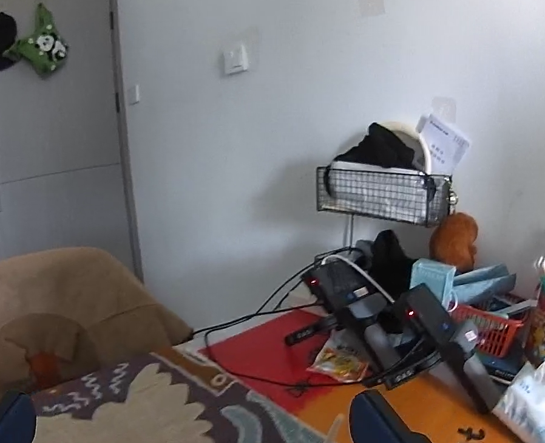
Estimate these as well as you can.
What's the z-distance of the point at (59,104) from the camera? About 142.7 cm.
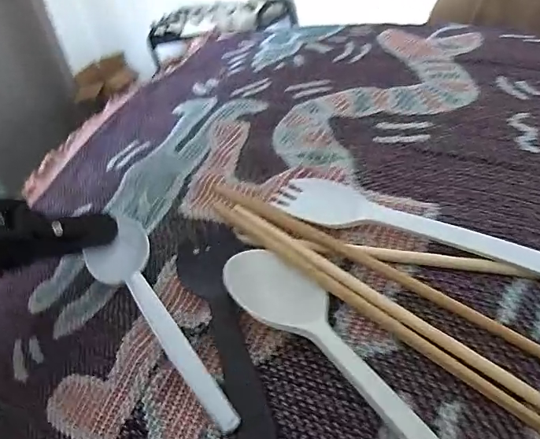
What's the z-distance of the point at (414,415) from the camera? About 13.5 cm.
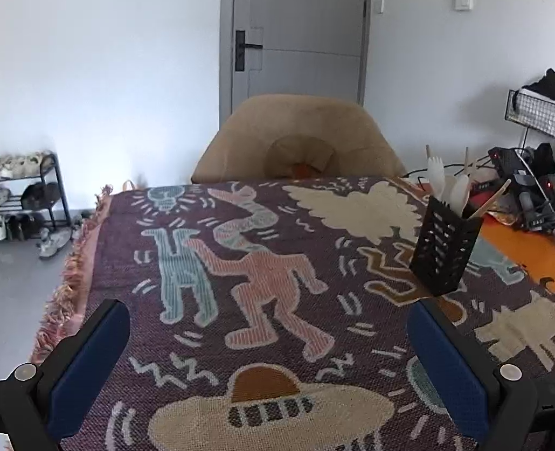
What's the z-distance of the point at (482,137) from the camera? About 103.3 cm.
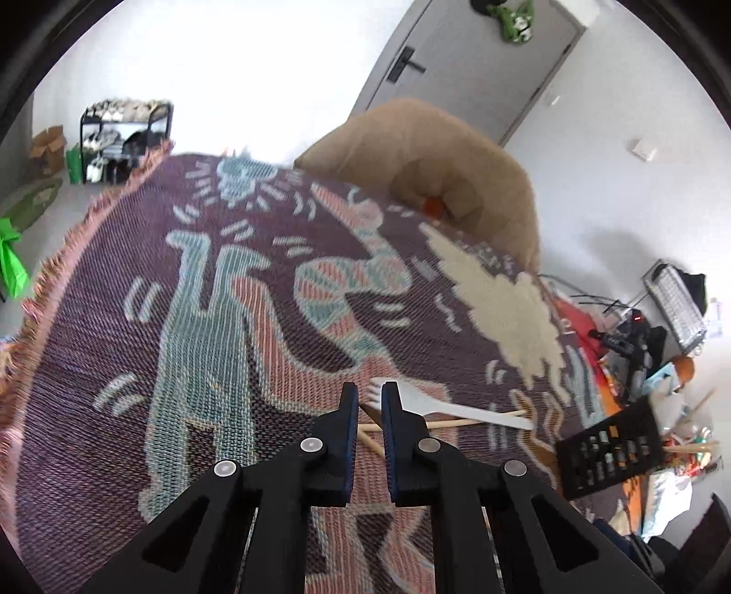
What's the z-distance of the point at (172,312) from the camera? About 15.6 cm.
